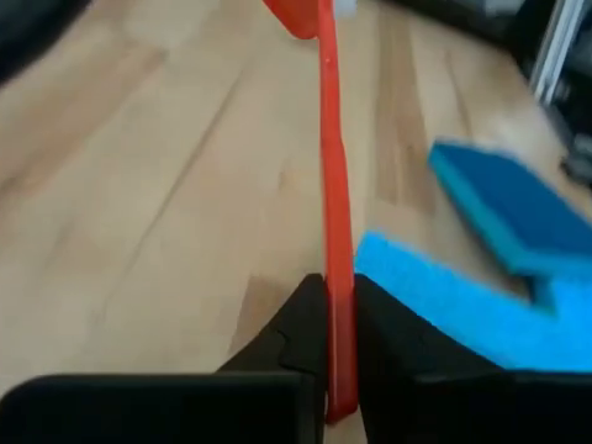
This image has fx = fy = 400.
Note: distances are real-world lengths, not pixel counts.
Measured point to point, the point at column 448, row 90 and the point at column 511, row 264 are 22 centimetres apart.
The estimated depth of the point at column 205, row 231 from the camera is 17 centimetres.
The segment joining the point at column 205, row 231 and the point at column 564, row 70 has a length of 54 centimetres.
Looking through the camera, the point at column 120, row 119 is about 20 centimetres away.
